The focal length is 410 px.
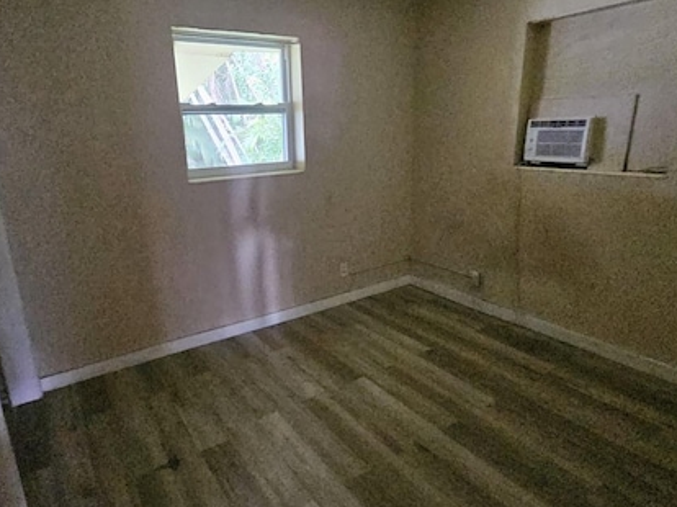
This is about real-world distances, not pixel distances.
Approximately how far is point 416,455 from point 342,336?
3.73ft

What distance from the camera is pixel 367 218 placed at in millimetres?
3428

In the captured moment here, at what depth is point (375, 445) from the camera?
188cm

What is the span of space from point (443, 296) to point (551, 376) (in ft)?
4.04

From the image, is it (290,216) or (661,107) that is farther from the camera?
(290,216)

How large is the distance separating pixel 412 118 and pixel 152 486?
3.12 m

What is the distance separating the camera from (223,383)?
91.2 inches

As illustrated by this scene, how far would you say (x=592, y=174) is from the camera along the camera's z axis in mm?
2497

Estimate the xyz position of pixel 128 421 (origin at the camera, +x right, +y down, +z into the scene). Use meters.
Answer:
(-1.07, 0.84, 1.99)

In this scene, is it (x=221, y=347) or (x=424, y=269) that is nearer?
(x=221, y=347)

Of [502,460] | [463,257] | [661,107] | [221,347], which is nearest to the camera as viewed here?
[502,460]

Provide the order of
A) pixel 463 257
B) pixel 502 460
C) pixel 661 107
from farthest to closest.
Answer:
pixel 463 257 → pixel 661 107 → pixel 502 460

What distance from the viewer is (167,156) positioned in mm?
2355

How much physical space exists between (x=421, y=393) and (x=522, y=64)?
6.96 ft

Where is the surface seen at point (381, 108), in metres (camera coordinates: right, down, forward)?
(0.32, -1.15, 3.28)

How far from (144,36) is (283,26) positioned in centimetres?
90

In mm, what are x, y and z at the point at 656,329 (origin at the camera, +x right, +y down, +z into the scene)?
(1706, 410, 2385)

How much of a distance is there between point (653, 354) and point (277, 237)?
233 cm

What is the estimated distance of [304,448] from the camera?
1.85m

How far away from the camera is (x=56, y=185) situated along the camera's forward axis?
2052mm

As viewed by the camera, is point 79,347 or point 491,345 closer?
point 79,347

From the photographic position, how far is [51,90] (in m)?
1.96

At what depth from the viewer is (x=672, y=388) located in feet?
7.59
